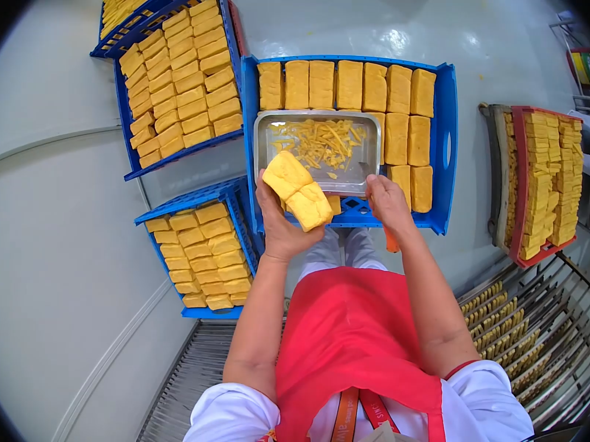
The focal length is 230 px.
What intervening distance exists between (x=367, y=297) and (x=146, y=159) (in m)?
1.005

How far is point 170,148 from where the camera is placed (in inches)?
31.93

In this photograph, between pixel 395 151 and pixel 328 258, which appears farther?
pixel 328 258

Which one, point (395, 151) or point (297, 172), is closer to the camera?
point (297, 172)

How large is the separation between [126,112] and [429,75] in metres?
1.188

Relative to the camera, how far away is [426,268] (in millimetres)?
307

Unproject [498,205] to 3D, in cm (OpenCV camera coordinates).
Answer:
(104.4, -8.9, 80.9)

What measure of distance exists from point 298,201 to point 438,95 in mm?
542

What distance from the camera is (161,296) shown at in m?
1.047

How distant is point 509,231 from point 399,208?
1.009 m

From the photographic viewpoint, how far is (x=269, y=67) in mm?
490

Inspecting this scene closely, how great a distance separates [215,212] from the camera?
0.790 m

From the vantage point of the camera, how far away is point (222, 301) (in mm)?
962

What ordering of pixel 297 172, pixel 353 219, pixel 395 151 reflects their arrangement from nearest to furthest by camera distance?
pixel 297 172
pixel 395 151
pixel 353 219

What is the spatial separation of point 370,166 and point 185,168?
2.933 ft

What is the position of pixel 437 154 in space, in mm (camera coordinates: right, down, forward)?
(414, -198, 544)

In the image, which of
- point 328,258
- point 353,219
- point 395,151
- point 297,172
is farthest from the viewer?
point 328,258

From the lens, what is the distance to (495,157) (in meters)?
0.755

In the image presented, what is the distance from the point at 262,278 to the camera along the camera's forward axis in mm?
371

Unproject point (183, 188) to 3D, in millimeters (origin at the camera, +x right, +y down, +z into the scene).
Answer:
(-591, -176, 1095)

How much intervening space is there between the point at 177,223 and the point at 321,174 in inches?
24.33

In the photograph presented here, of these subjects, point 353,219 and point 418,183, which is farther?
point 353,219

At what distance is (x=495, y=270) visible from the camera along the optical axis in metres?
1.019
